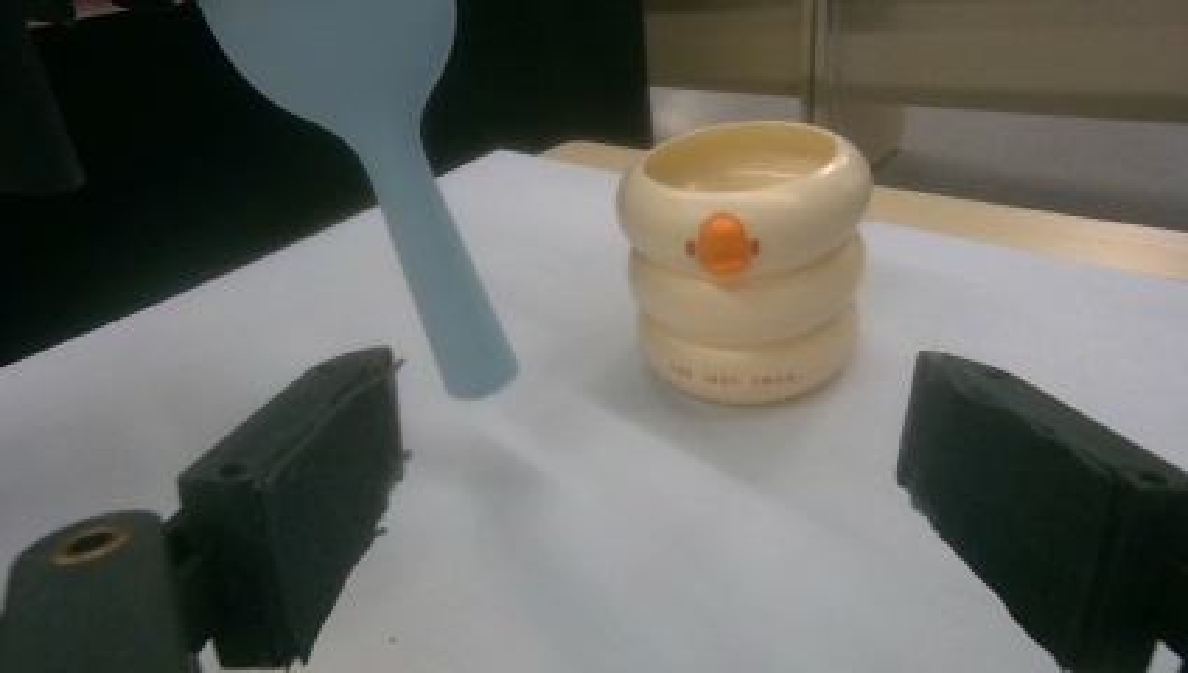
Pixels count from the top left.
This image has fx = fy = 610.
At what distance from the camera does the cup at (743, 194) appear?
21.8 cm
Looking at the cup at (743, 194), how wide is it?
9.5 cm
